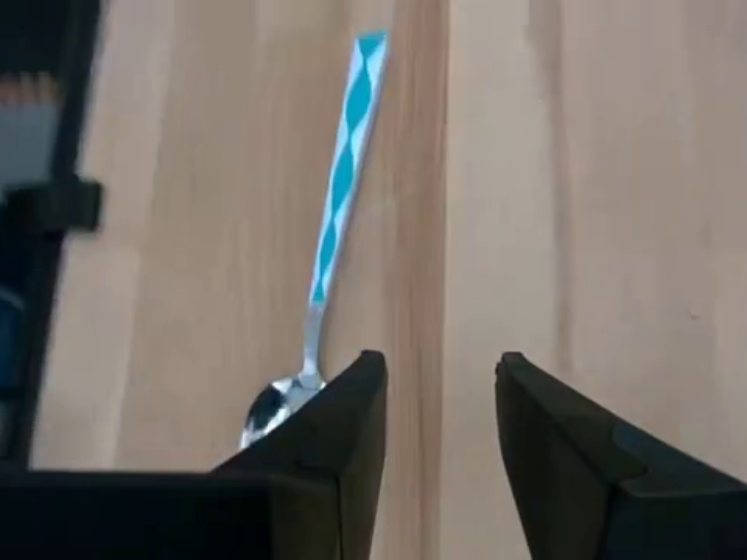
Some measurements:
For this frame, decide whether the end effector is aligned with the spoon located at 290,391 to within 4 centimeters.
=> no
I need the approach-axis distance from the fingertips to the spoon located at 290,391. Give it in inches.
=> 3.0 inches
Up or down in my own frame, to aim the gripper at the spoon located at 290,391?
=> down
